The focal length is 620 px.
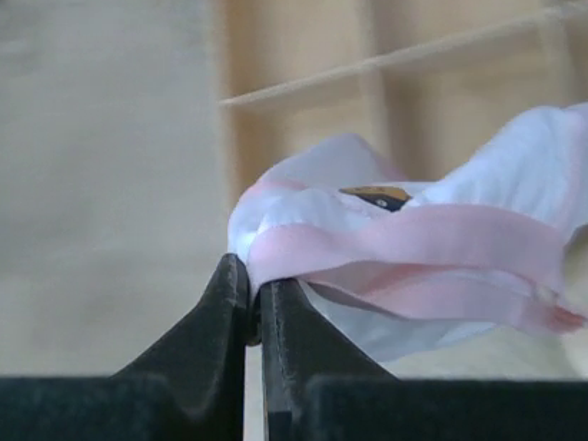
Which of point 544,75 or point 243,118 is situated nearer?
point 544,75

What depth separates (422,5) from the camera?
0.423 m

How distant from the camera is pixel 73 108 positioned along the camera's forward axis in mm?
562

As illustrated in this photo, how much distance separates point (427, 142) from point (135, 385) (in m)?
0.409

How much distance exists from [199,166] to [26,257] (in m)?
0.201

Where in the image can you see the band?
(445, 242)

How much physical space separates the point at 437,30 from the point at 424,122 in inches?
2.43

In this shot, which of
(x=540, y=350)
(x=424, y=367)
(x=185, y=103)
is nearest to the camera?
(x=540, y=350)

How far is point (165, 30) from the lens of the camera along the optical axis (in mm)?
529

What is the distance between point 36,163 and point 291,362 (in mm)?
554

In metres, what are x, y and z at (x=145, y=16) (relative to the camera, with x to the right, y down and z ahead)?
(-0.132, -0.181, 0.539)

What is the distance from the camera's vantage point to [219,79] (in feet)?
1.490

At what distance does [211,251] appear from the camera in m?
0.491

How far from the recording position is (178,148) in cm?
51.2

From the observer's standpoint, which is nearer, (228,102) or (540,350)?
(540,350)

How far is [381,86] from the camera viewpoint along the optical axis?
16.85 inches

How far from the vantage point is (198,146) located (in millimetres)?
505

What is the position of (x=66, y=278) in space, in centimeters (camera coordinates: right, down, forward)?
(-20.4, 5.2, 54.7)
